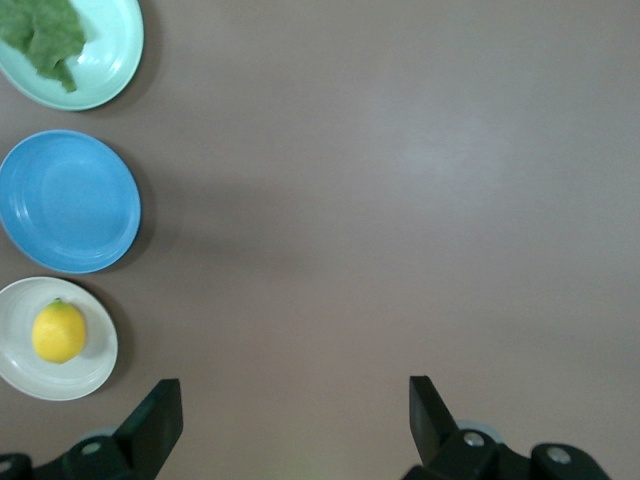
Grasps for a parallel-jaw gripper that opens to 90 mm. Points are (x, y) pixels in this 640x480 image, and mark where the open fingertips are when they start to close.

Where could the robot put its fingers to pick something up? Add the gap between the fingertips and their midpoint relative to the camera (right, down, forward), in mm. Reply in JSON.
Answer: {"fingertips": [[39, 308], [88, 348]], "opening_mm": 90, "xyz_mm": [-376, 127, 558]}

